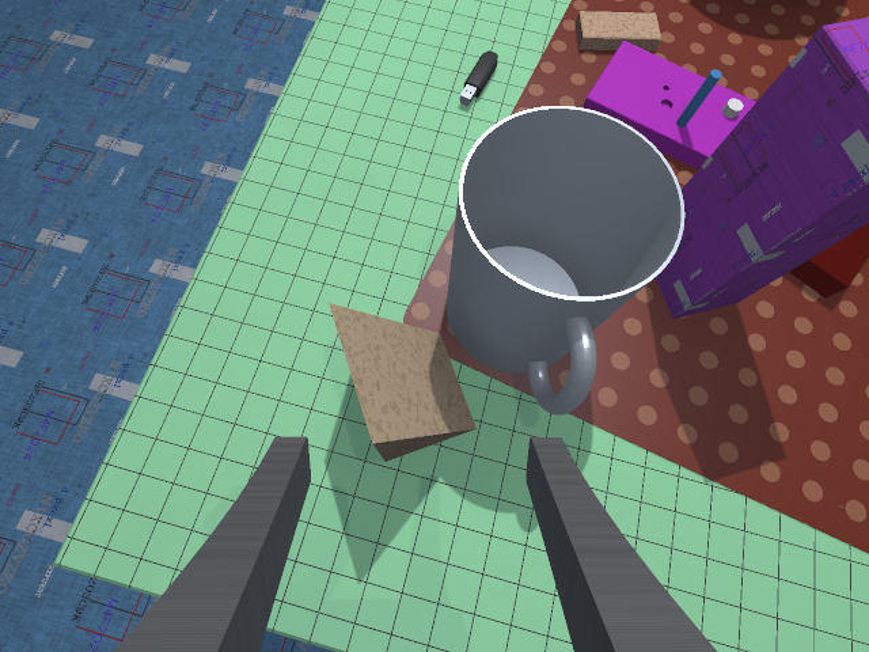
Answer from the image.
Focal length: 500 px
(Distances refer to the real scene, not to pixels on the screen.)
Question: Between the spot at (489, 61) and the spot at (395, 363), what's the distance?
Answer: 0.254 m

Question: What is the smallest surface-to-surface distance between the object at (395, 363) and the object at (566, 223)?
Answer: 0.008 m

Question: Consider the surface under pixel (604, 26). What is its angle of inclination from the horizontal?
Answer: 0°

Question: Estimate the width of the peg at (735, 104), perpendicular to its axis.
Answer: 0.011 m

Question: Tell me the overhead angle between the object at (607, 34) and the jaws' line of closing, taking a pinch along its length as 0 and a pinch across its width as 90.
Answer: 1°

